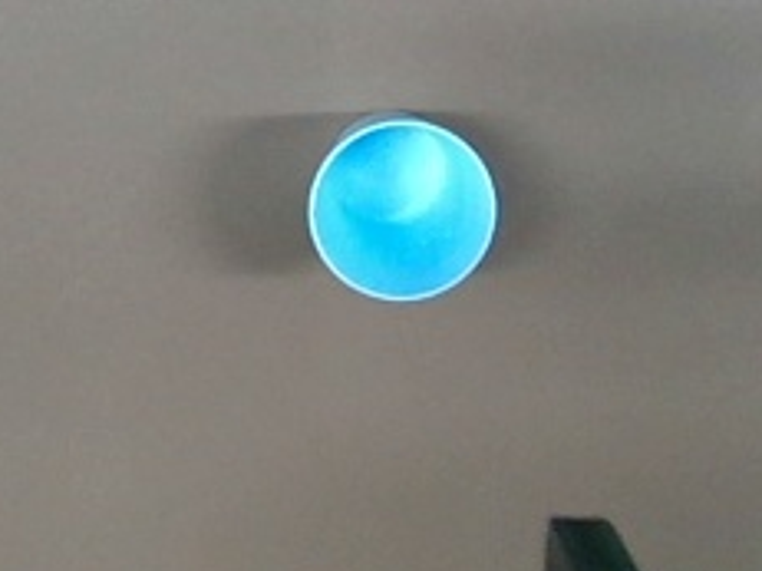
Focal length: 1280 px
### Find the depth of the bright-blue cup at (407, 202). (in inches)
24 in

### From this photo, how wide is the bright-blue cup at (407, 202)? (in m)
0.09 m

